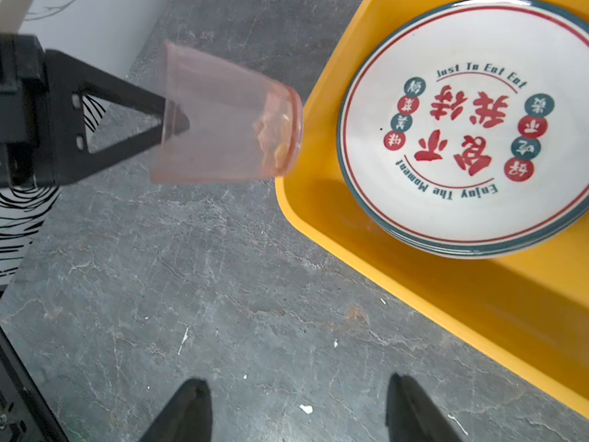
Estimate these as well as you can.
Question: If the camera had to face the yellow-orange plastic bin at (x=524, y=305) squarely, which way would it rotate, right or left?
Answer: right

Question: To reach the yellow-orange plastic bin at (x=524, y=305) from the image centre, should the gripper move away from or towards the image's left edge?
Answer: away from

